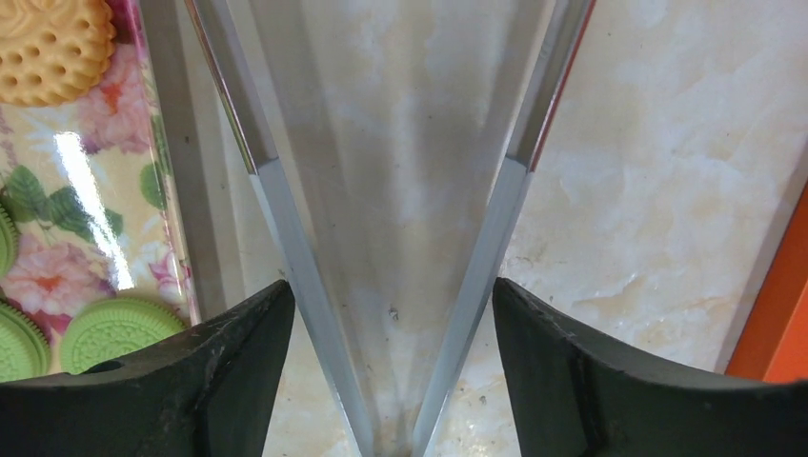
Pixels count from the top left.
Is the robot hand farther left than the floral tray @ column 88, row 195?
Options: No | Yes
-> No
Left or right: which lateral move takes the gripper away from the orange cookie @ column 57, row 32?
Options: left | right
-> right
Does a 3 cm forward stroke of the gripper carry the fingertips past the floral tray @ column 88, row 195?
Options: No | Yes
-> Yes
To get the orange cookie @ column 57, row 32 to the floral tray @ column 88, row 195, which way does it have to go in the frame: down or up?
Options: up | down
-> down
